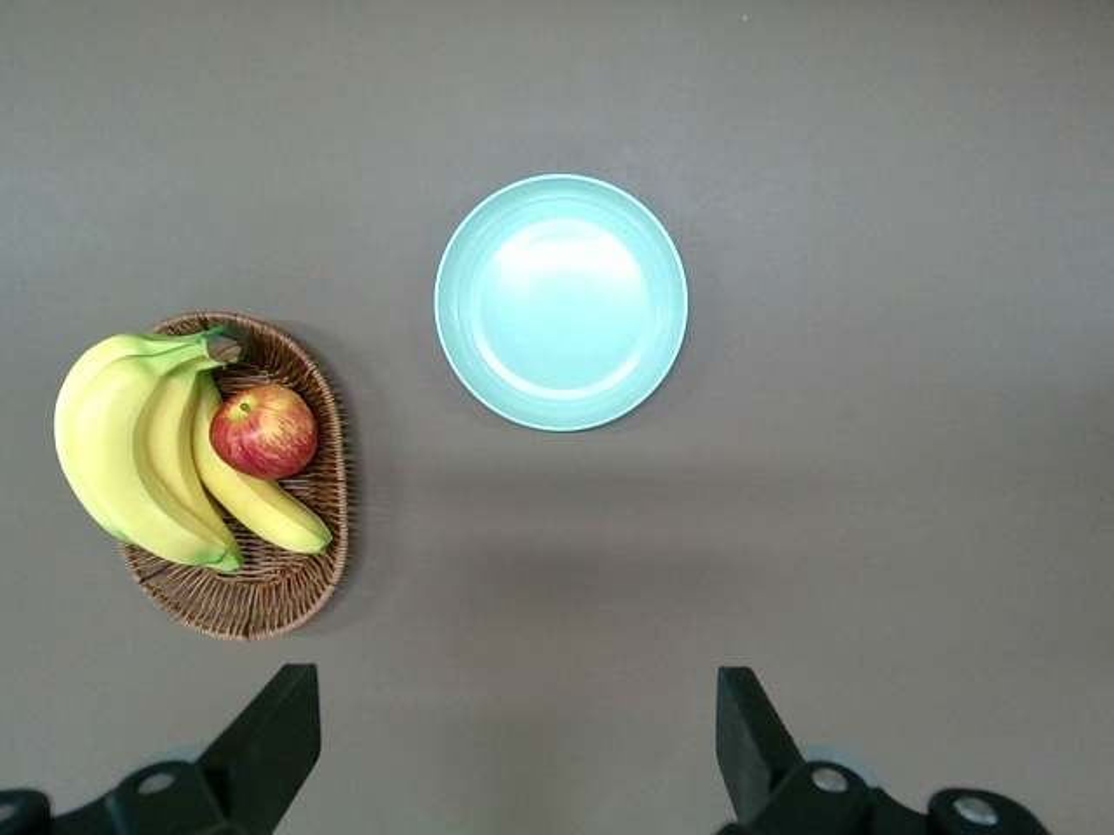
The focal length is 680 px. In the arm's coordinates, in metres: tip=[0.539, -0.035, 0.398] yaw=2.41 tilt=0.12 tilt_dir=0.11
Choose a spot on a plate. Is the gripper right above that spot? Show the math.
Plate: at (563, 291)
Spot straight below the gripper: (586, 419)
Gap right in the image ~ -0.018 m
Gap up in the image ~ 0.101 m
Image right, in the arm's axes = (cos(yaw), sin(yaw)) = (cos(2.41), sin(2.41)) = (-0.744, 0.668)
Image up, in the arm's axes = (-sin(yaw), cos(yaw)) = (-0.668, -0.744)
Move = gap right * image right + gap up * image up = -0.018 * (-0.744, 0.668) + 0.101 * (-0.668, -0.744) = (-0.054, -0.087) m
New position = tip + move = (0.539, -0.035) + (-0.054, -0.087) = (0.485, -0.122) m
Length of the move = sqrt((-0.054)**2 + (-0.087)**2) = 0.102 m
Lined up (within 0.02 m)? 0.102 >= 0.02, so no
